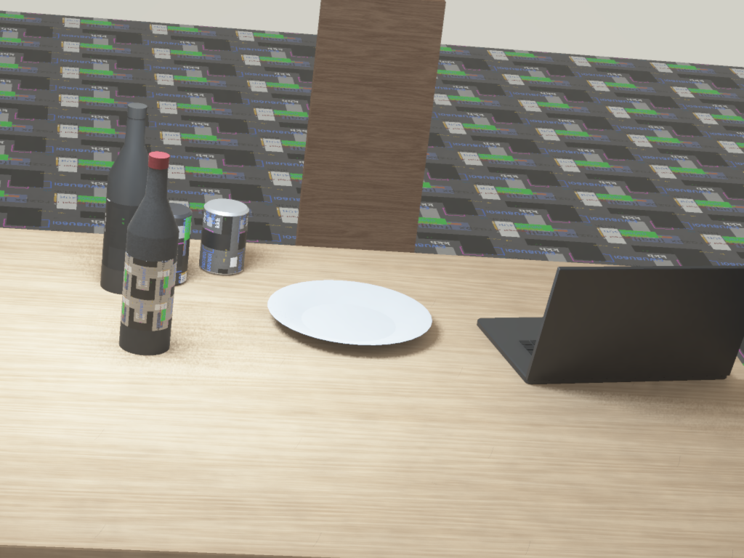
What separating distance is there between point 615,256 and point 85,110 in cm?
182.3

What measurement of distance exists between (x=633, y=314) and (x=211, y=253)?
722mm

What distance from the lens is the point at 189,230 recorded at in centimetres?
340.9

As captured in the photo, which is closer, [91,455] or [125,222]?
[91,455]

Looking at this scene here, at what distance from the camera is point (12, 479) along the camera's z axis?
2753 mm

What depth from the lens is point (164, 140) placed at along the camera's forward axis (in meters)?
6.627

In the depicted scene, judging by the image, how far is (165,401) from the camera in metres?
3.024

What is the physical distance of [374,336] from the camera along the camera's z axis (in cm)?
331.7

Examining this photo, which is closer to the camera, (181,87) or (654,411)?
(654,411)

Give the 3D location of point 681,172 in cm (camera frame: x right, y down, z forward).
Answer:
(100.3, -34.4, 691.3)

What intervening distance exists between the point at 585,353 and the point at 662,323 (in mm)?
123

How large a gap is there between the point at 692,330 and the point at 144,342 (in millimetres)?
826

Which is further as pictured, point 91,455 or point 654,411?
point 654,411

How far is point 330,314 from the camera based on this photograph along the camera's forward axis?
3382mm

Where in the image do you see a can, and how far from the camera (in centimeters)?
[224,237], 346.6 centimeters

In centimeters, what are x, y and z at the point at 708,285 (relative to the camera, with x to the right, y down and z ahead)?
(50.2, 0.9, 318.8)

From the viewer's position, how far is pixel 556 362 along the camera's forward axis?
10.522ft

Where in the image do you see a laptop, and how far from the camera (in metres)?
(628,326), 3.199 metres

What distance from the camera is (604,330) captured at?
10.467ft
